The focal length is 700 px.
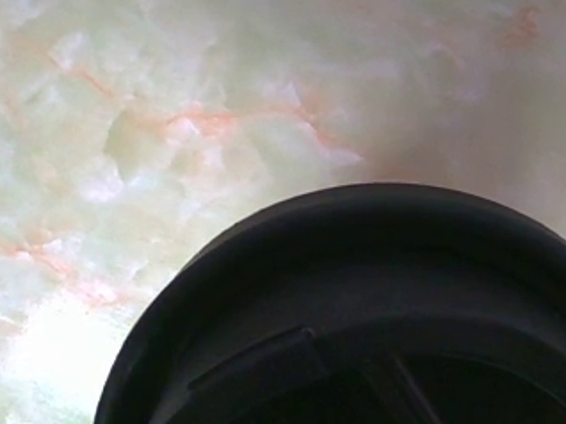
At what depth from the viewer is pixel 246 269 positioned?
0.095 metres

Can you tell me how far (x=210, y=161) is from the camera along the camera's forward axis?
0.212 m

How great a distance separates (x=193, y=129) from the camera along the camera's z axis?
212 mm

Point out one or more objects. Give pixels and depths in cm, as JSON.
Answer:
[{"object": "black lid", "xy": [392, 387], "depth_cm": 7.9}]

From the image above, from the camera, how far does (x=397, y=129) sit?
0.661 feet

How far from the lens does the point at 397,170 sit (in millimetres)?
203

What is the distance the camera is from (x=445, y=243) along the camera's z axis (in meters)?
0.090

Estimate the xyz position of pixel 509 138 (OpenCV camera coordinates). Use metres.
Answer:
(0.066, -0.022, 0.196)

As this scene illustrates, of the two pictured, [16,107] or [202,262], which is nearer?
[202,262]

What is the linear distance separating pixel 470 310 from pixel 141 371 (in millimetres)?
48

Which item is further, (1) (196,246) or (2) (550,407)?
(1) (196,246)

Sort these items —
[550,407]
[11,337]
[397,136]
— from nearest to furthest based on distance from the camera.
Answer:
[550,407] < [397,136] < [11,337]

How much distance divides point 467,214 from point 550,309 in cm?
1.6

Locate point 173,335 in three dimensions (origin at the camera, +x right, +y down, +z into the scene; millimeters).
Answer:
(-15, 17, 98)

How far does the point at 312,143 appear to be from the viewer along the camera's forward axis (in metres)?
0.206

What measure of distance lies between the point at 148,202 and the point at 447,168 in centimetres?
9.1

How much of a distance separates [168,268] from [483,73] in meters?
0.111

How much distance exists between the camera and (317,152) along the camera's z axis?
0.678 feet
